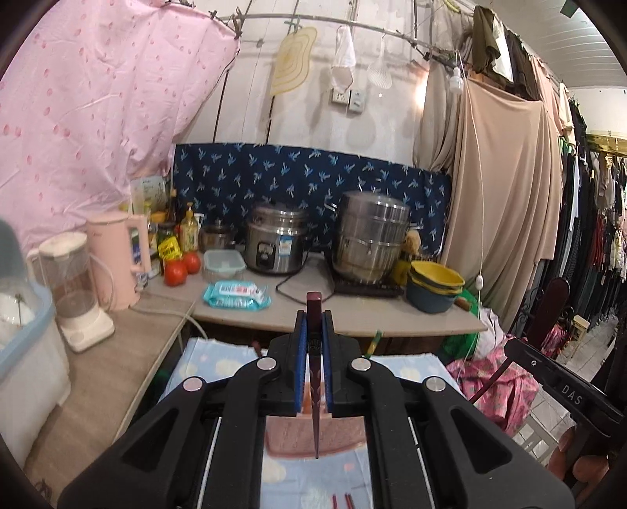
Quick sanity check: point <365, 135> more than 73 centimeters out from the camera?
yep
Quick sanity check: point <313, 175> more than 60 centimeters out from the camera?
yep
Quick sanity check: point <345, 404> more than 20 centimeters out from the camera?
nope
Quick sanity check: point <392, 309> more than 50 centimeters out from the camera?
yep
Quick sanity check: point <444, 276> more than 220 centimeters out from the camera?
nope
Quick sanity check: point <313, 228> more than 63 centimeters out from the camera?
yep
